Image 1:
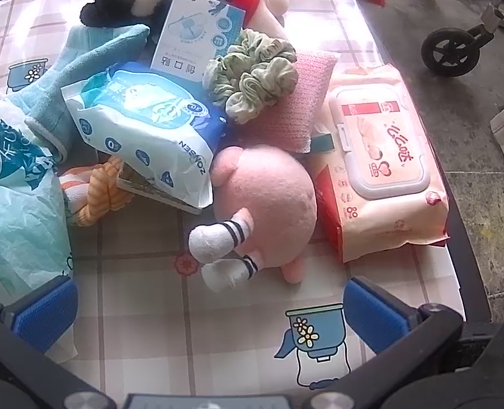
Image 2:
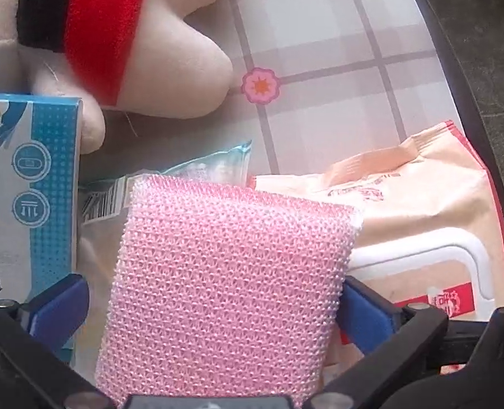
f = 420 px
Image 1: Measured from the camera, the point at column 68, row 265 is thirty centimetres away.
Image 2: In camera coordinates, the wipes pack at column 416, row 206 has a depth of seventeen centimetres.
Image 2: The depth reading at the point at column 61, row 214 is sixteen centimetres.
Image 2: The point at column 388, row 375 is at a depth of seven centimetres.
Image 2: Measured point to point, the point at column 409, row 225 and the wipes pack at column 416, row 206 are one centimetre apart.
